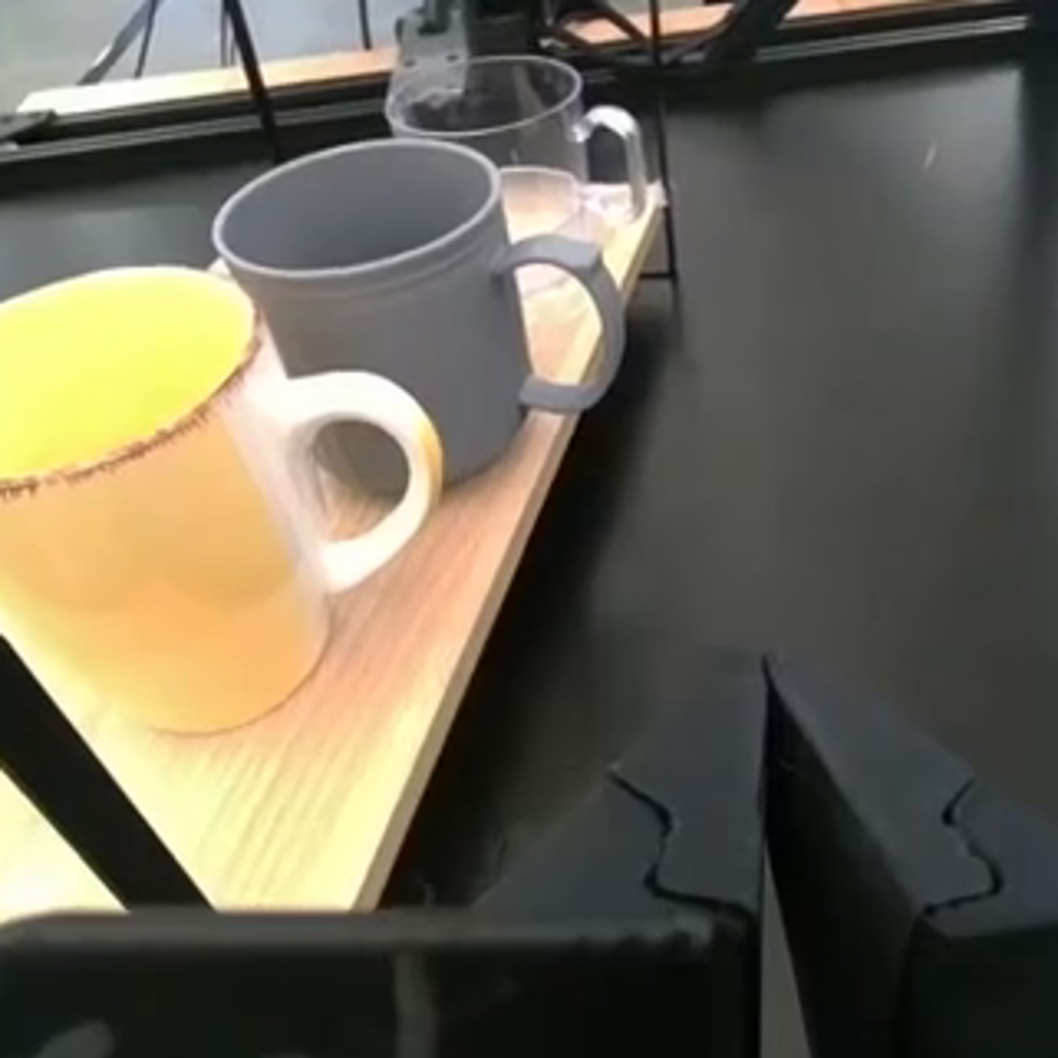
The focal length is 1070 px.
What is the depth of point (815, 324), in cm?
48.7
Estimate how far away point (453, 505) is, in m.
0.340
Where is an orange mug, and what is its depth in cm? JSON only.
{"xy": [123, 347], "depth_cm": 26.6}
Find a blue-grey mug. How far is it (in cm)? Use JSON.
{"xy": [380, 314], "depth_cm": 29.7}
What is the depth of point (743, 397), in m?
0.452
